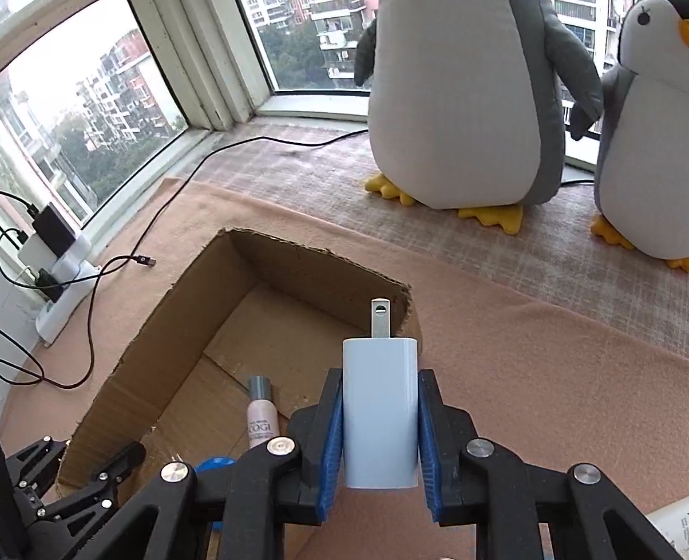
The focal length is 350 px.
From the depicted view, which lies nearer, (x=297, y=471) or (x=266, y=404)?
(x=297, y=471)

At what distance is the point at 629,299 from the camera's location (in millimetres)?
201

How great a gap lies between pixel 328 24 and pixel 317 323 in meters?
0.387

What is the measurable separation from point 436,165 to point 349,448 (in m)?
0.229

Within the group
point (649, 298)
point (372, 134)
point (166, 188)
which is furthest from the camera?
point (166, 188)

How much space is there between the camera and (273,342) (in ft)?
0.845

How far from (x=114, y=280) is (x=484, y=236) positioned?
42.5 centimetres

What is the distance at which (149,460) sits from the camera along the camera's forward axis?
222 mm

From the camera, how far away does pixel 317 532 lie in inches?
6.80

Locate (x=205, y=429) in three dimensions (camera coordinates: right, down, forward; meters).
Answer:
(-0.104, 0.108, 0.230)

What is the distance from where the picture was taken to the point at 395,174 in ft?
0.983

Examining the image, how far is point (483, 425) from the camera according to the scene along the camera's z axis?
0.187 metres

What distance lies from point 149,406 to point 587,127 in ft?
1.326

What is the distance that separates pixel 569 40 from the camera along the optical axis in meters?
0.163

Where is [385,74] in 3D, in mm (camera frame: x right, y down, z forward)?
(29, -161, 242)

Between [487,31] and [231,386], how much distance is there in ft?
0.994

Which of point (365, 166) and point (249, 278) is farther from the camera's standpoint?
point (365, 166)

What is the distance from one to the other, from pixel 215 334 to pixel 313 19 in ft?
1.350

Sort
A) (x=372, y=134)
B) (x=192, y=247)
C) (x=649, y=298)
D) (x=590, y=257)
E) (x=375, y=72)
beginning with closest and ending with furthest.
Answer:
1. (x=649, y=298)
2. (x=590, y=257)
3. (x=375, y=72)
4. (x=372, y=134)
5. (x=192, y=247)

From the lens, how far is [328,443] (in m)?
0.083

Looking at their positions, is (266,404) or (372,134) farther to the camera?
(372,134)

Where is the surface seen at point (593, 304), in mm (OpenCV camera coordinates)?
(179, 17, 210)

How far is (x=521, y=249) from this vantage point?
10.08 inches
